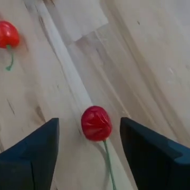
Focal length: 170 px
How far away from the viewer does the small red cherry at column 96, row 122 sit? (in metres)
0.13 m.

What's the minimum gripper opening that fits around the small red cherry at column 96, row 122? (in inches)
1 in.

